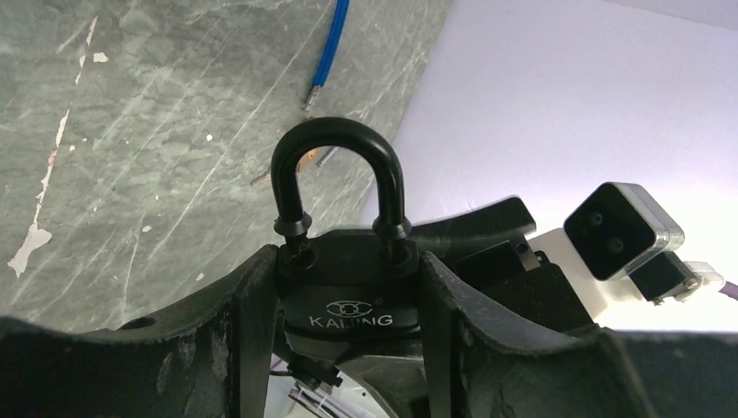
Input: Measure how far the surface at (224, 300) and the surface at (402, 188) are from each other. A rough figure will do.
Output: About 6 centimeters.
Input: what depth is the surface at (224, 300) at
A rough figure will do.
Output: Roughly 9 centimeters.
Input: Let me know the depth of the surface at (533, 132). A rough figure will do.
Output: About 75 centimeters.
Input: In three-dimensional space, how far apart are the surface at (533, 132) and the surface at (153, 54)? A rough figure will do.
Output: It comes to 68 centimeters.
